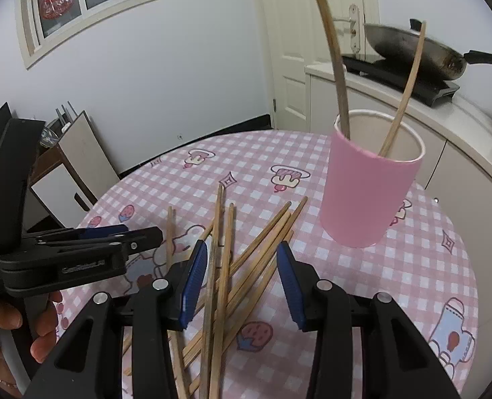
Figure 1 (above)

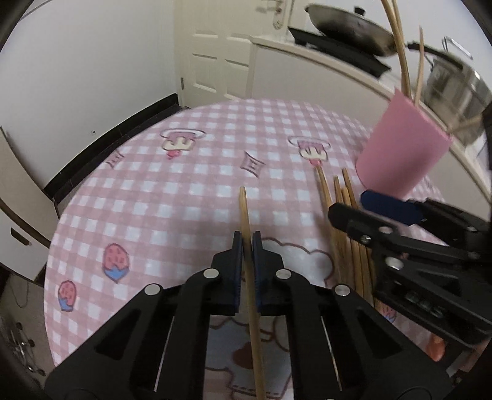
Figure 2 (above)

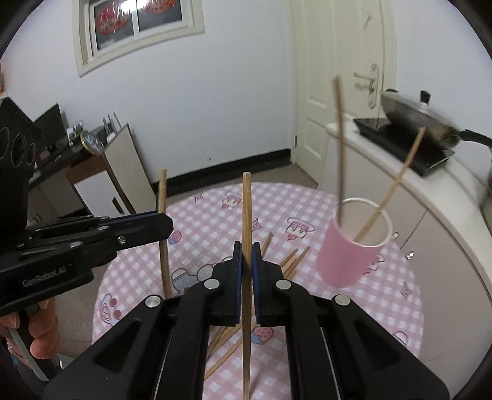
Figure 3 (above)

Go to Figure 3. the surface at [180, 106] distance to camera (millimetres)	1287
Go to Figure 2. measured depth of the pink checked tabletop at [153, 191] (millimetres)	155
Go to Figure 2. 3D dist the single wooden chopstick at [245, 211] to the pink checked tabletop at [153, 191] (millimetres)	85
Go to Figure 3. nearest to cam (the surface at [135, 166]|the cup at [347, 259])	cup at [347, 259]
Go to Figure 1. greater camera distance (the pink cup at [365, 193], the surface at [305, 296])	pink cup at [365, 193]
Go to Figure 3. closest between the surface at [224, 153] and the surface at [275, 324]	surface at [275, 324]
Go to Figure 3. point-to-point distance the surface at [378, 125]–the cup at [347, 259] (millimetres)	468
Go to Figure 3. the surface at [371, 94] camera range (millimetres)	702
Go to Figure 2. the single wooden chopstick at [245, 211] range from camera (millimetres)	138
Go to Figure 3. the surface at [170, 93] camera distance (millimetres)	1199
